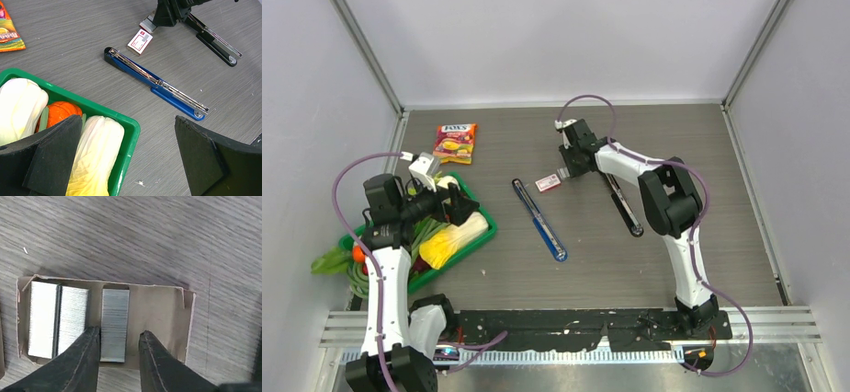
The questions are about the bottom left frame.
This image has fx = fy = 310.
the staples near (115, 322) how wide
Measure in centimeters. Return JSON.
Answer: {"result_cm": 1.2}
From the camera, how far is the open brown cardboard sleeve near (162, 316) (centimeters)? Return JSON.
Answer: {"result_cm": 14.6}
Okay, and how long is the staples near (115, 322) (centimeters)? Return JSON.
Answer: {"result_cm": 3.5}
